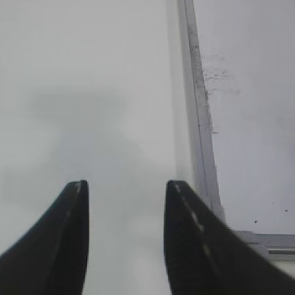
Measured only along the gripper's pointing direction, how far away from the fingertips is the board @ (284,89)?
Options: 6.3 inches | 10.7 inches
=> 10.7 inches
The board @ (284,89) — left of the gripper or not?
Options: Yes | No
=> No
